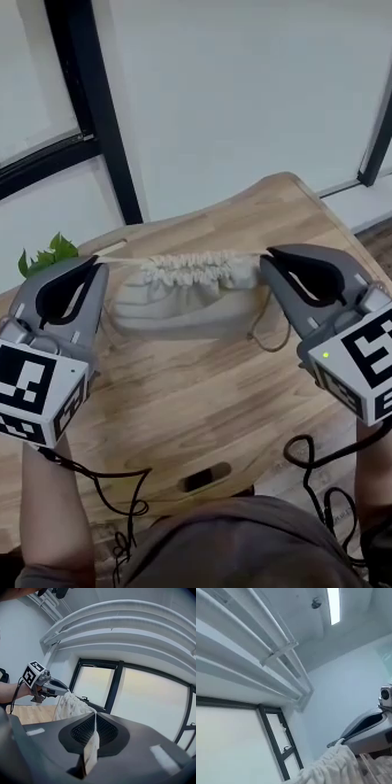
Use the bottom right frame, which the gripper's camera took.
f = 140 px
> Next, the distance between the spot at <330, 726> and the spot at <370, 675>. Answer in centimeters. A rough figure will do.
147 cm
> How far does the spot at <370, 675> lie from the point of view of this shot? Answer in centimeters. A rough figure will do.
326 cm
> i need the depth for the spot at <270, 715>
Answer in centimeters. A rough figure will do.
225 cm
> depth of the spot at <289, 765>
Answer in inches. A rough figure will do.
78 in
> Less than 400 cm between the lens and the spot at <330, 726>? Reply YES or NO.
YES
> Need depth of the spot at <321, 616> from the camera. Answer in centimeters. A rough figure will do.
312 cm
